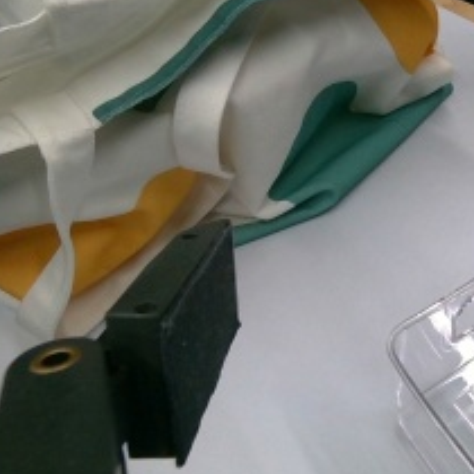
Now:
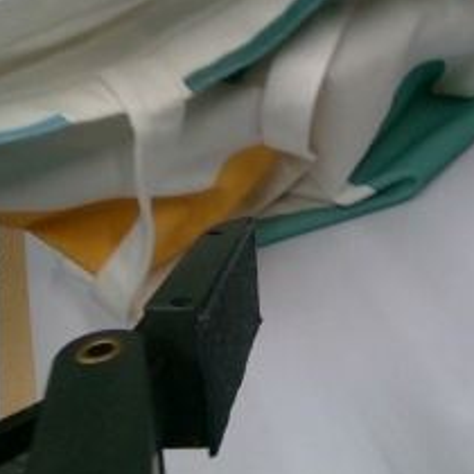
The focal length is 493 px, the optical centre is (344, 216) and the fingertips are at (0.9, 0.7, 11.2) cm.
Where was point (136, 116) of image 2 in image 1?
[46, 147]
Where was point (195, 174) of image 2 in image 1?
[116, 198]
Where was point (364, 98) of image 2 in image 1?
[271, 119]
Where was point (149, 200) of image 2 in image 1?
[68, 226]
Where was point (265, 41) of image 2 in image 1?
[168, 73]
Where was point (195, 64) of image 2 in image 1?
[103, 97]
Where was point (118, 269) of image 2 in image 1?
[43, 293]
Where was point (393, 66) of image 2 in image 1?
[296, 89]
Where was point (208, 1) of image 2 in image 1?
[115, 40]
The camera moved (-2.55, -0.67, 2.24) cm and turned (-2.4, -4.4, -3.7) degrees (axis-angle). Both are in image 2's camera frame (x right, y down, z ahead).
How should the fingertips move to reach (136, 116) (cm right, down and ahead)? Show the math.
Same point in image 1: (46, 147)
Lens distortion: small
Corrected for the turn = (46, 147) rotated by (2.4, 4.4, 3.7) degrees = (99, 112)
Disparity in x = 99 − 136 = -37 px
Pixels from centre = 99 − 344 = -245 px
Depth = (focal length × move right − pixels from centre × move ahead) / disparity = (493 × (-2.55) − (-245) × 2.24) / (-37) = (-1257.15 − (-548.8)) / (-37) = -708.35 / (-37) = 19.1 cm
Right of the camera = (x − centre x) × depth / focal length = (136 − 344) × 19.1 / 493 = -8.1 cm
Down from the camera = (y − centre y) × depth / focal length = (116 − 216) × 19.1 / 493 = -3.9 cm
Offset = (right, down, depth) − fingertips = (-8.1, -3.9, 19.1) − (0.9, 0.7, 11.2) = (-9.0, -4.6, 7.9) cm
Between the fingers? no
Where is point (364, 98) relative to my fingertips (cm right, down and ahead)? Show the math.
Same point in image 1: (271, 119)
Lens distortion: small
Corrected for the turn = (271, 119) rotated by (2.4, 4.4, 3.7) degrees = (316, 95)
Disparity in x = 316 − 364 = -48 px
Pixels from centre = 316 − 344 = -28 px
Depth = (focal length × move right − pixels from centre × move ahead) / disparity = (493 × (-2.55) − (-28) × 2.24) / (-48) = (-1257.15 − (-62.72)) / (-48) = -1194.43 / (-48) = 24.9 cm
Right of the camera = (x − centre x) × depth / focal length = (364 − 344) × 24.9 / 493 = 1.0 cm
Down from the camera = (y − centre y) × depth / focal length = (98 − 216) × 24.9 / 493 = -6.0 cm
Offset = (right, down, depth) − fingertips = (1.0, -6.0, 24.9) − (0.9, 0.7, 11.2) = (0.1, -6.7, 13.7) cm
Between the fingers? no
